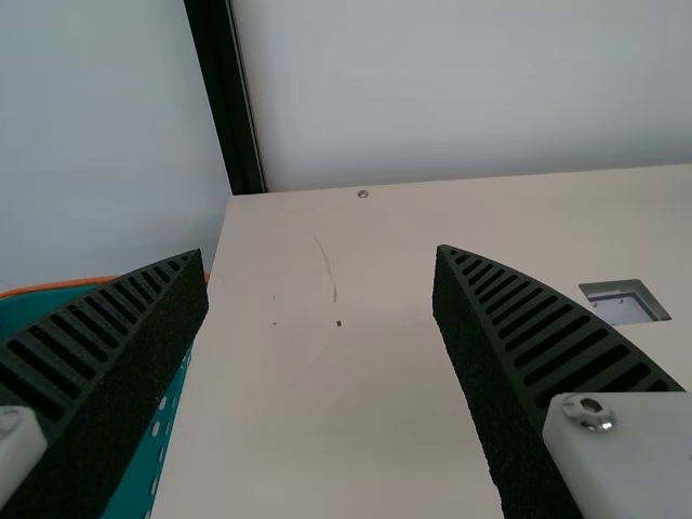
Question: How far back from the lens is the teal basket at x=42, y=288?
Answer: approx. 19.1 inches

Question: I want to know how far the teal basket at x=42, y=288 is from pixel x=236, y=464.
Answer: approx. 14.0 inches

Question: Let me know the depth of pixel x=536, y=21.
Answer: approx. 18.2 inches

